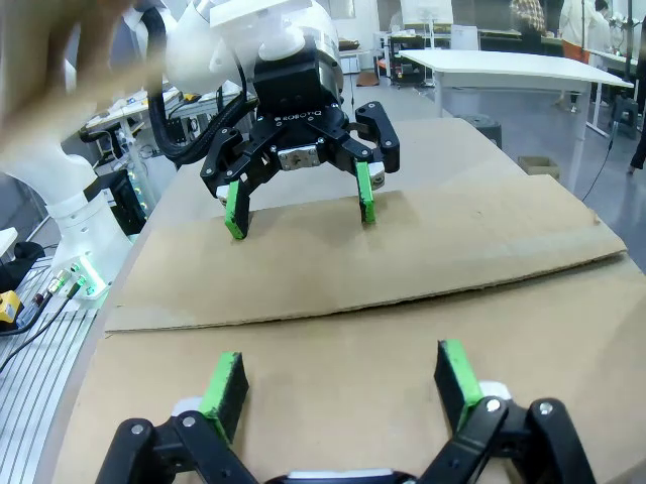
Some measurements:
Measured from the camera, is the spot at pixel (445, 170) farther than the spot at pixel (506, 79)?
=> no
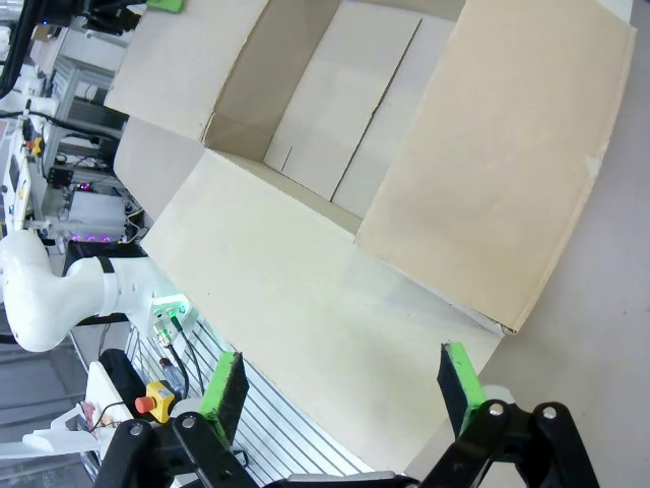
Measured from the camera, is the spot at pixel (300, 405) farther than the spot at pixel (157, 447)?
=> yes
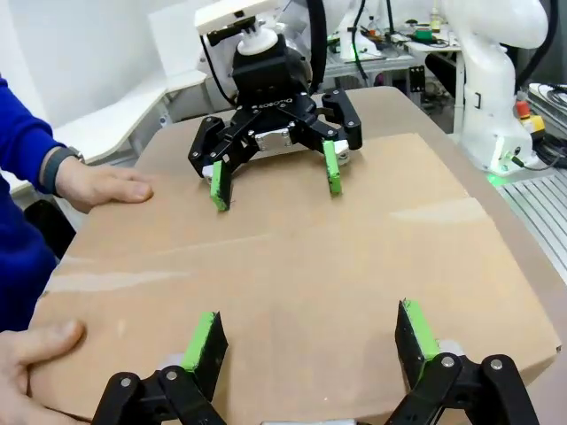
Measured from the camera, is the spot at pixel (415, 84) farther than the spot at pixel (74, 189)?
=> yes
